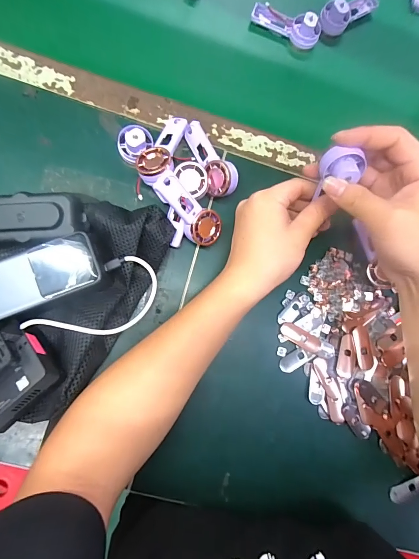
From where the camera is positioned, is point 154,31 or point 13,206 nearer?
point 13,206

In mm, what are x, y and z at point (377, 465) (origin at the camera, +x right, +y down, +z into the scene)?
(199, 220, 380)

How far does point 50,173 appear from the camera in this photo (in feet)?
1.202

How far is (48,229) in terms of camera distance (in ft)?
1.030

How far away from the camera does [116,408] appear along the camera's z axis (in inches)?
10.79

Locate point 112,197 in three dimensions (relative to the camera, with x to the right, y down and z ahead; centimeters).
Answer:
(-11.3, -9.5, 37.0)

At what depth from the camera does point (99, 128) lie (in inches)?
14.85

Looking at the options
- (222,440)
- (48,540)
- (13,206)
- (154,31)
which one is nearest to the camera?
(48,540)

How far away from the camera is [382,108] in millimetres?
462

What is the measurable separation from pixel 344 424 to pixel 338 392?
3.8 cm

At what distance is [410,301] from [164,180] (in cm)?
26.3

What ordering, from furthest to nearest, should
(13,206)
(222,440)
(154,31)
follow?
(154,31) > (222,440) > (13,206)

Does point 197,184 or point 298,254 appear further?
point 197,184

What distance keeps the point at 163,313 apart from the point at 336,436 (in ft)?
0.817

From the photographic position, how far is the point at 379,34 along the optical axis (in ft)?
1.512

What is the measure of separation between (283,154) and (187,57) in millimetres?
191

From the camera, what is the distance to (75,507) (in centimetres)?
23.0

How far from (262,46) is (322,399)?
463 mm

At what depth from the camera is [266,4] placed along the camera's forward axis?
0.422m

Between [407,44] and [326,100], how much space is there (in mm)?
151

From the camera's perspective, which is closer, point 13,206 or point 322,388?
point 13,206

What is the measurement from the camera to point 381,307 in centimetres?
39.7

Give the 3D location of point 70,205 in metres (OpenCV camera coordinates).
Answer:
(-0.140, -0.075, 0.321)
